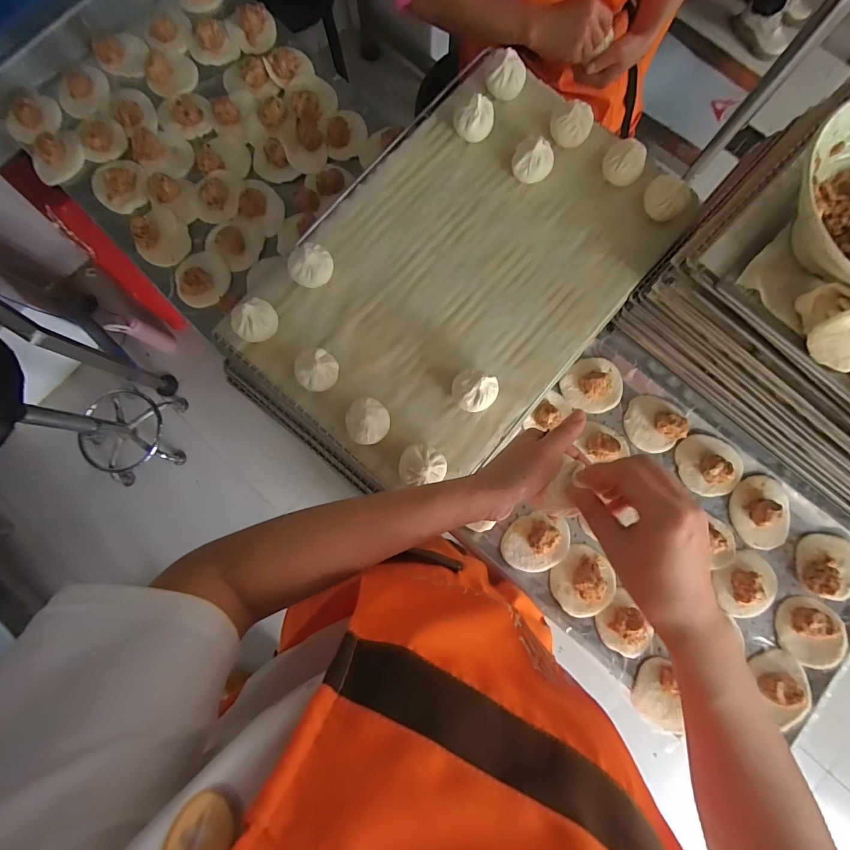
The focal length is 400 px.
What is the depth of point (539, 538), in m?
0.570
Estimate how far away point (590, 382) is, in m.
0.609
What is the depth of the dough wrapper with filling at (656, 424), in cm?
61.5
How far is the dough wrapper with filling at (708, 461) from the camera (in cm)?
60.6
